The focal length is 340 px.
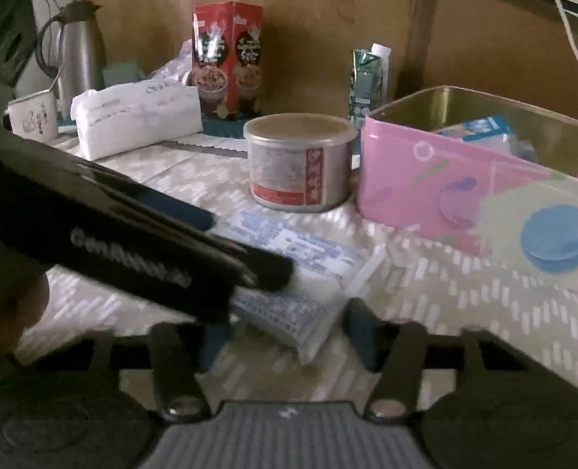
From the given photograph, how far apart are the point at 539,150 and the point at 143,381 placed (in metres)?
0.48

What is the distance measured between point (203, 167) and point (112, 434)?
0.28m

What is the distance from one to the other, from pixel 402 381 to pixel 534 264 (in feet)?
0.53

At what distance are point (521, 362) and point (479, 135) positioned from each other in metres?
0.21

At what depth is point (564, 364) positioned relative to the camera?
11.6cm

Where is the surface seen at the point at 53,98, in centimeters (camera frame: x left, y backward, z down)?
(37.5, -41.8, -21.4)

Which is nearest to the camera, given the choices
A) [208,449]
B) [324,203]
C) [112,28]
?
[208,449]

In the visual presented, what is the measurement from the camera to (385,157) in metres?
0.20

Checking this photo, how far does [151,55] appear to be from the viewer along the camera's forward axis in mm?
593

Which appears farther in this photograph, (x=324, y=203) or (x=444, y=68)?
(x=444, y=68)

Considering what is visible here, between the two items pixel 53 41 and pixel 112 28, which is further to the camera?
pixel 112 28

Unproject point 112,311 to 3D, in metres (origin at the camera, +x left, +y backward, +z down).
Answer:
(0.092, -0.159, 0.040)

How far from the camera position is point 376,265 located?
0.18m

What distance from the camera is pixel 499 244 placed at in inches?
6.99

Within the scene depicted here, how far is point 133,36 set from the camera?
0.58 meters

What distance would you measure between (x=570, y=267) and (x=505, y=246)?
4.7 centimetres

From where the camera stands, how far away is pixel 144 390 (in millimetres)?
110

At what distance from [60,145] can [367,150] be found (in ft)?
1.35

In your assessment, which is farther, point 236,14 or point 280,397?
point 236,14

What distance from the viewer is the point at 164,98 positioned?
1.181 feet

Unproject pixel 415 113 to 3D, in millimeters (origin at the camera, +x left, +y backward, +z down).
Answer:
(-127, -314, -122)

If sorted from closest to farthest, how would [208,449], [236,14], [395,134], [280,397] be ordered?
1. [208,449]
2. [280,397]
3. [395,134]
4. [236,14]

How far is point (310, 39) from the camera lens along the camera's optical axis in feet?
1.57
